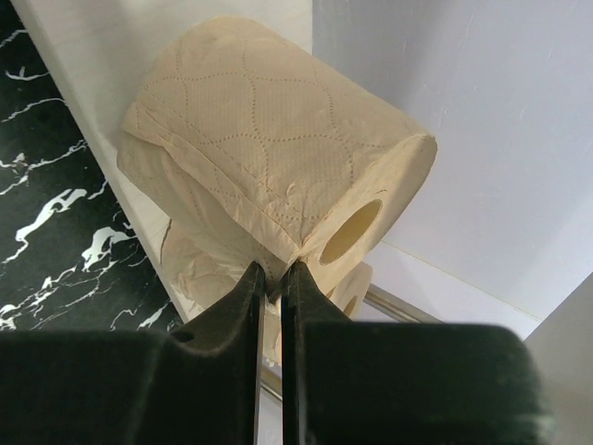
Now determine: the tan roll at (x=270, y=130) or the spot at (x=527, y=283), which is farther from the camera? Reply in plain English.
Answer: Between the tan roll at (x=270, y=130) and the spot at (x=527, y=283), the greater distance from the camera belongs to the spot at (x=527, y=283).
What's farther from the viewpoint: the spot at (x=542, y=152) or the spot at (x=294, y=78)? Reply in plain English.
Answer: Ranking the spot at (x=542, y=152) and the spot at (x=294, y=78) by depth, the farther comes out as the spot at (x=542, y=152).
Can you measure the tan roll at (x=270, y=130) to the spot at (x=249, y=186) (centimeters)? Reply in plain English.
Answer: The vector from the tan roll at (x=270, y=130) to the spot at (x=249, y=186) has a length of 2.1 cm.
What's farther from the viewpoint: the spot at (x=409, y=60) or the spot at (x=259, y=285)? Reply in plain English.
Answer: Depth comparison of the spot at (x=409, y=60) and the spot at (x=259, y=285): the farther is the spot at (x=409, y=60).
